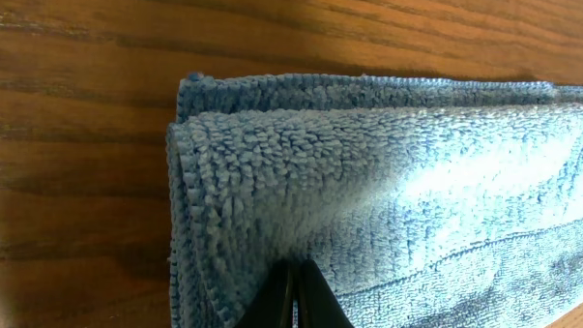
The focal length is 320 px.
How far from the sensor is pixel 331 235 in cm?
9.3

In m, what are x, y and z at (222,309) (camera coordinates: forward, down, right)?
(0.079, 0.037, -0.017)

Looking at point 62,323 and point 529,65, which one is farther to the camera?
point 529,65

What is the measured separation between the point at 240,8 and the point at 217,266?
71mm

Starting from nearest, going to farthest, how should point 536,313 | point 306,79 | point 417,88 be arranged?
point 306,79 < point 417,88 < point 536,313

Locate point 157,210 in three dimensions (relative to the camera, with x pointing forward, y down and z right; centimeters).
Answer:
(8.3, 1.2, -3.6)

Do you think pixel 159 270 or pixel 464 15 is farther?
pixel 464 15

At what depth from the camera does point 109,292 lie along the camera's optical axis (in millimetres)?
79

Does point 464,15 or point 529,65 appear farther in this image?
point 529,65

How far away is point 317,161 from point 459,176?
0.200 feet

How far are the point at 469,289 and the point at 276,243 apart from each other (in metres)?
0.096

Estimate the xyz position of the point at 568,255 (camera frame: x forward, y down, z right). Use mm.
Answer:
(164, 48, 146)

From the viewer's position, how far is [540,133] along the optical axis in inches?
5.06

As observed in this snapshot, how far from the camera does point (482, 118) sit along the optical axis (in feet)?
0.371

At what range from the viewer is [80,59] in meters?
0.074

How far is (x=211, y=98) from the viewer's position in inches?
3.30

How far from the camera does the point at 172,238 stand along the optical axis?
84 millimetres

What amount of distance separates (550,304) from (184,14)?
0.675ft

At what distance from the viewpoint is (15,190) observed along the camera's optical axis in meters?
0.069

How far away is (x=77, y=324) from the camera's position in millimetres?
76

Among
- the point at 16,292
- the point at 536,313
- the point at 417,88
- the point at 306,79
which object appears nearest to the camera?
the point at 16,292

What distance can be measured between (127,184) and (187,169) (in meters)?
0.019
